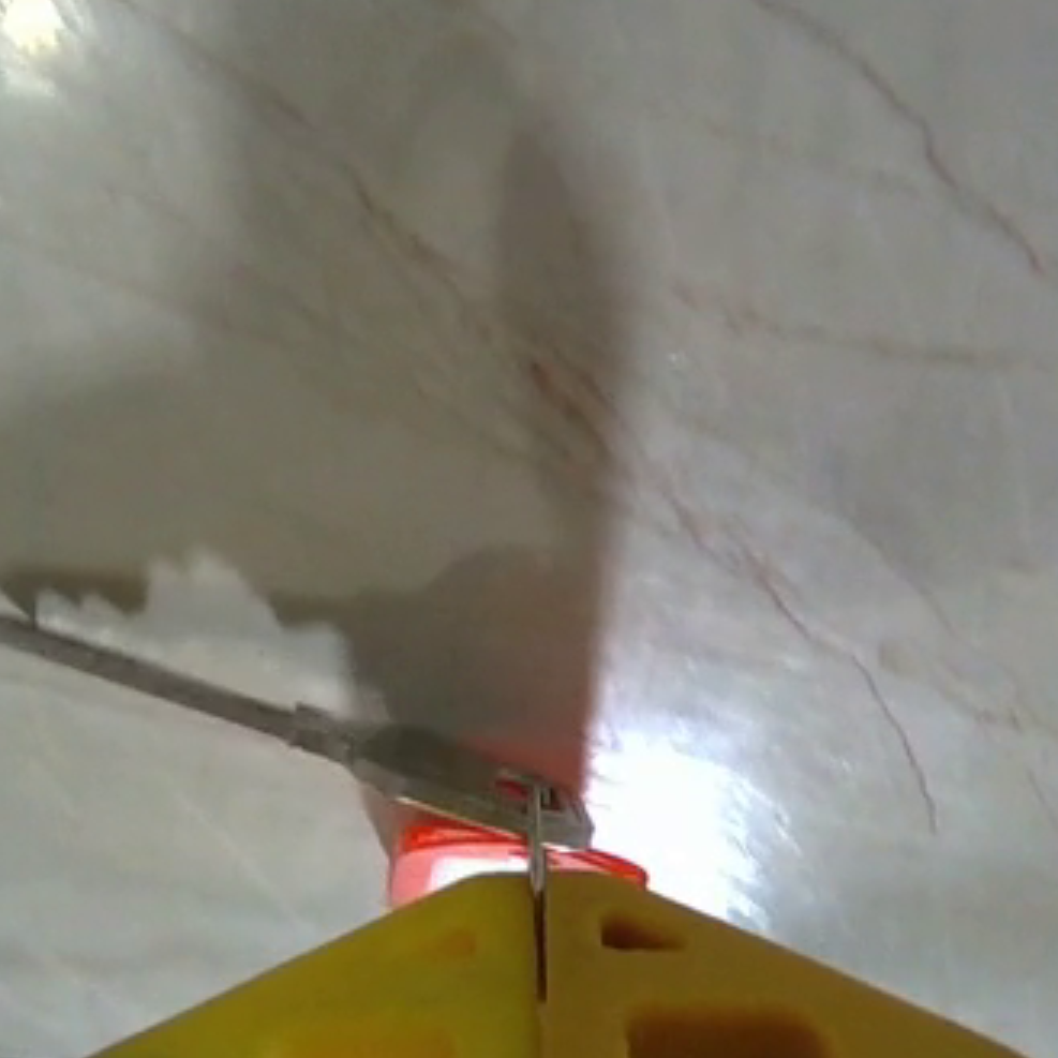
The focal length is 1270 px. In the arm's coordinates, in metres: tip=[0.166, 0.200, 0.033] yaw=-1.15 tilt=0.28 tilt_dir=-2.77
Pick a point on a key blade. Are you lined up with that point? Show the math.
Key blade: at (300, 725)
Where the gripper would land: (539, 673)
Offset right in the image ≈ -0.022 m
Offset up in the image ≈ -0.009 m
Image right, in the arm's axes = (cos(yaw), sin(yaw)) = (cos(-1.15), sin(-1.15)) = (0.408, -0.913)
Image up, in the arm's axes = (-sin(yaw), cos(yaw)) = (0.913, 0.408)
Move = offset right × image right + offset up × image up = -0.022 × (0.408, -0.913) + (-0.009) × (0.913, 0.408) = (-0.017, 0.016) m
Target = tip + move = (0.166, 0.200) + (-0.017, 0.016) = (0.149, 0.216) m
Distance to move = √((-0.017)² + 0.016²) = 0.023 m
Lined up (within 0.02 m)? 0.023 ≥ 0.02, so no
